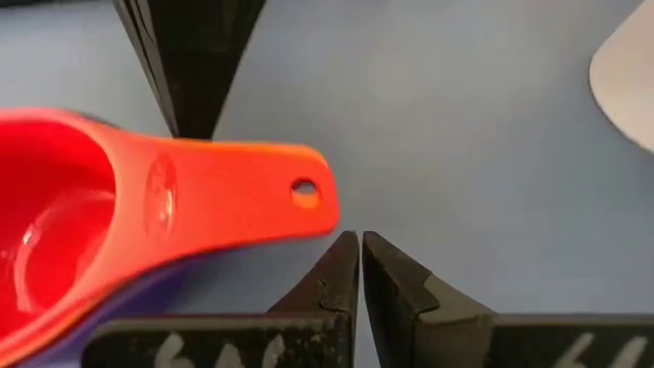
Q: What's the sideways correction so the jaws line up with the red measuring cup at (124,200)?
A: left 71 mm
